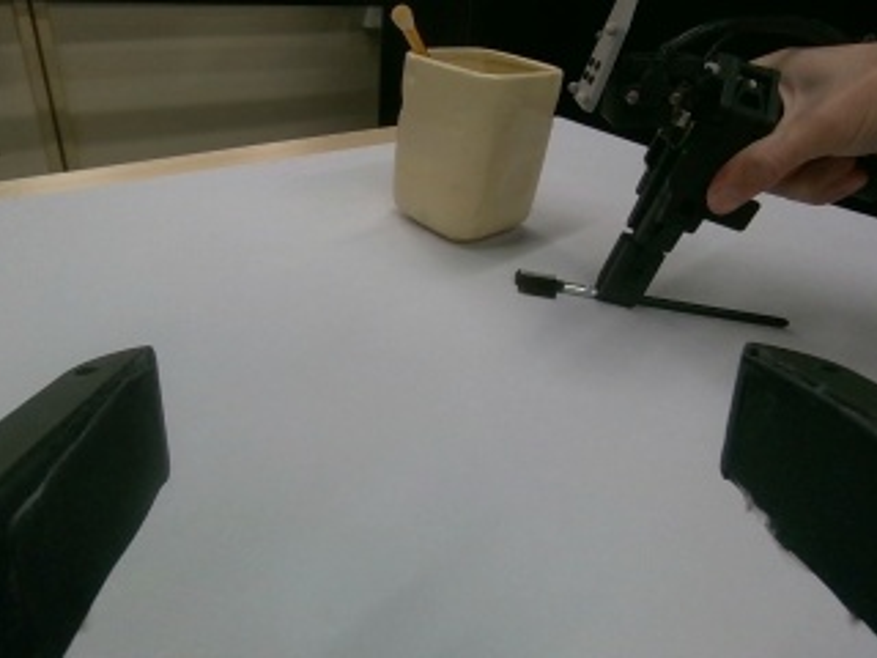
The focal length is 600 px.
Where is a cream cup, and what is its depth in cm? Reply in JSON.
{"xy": [475, 135], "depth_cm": 36.0}
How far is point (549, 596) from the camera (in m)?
0.193
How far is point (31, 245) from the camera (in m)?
0.352
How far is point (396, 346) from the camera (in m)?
0.300
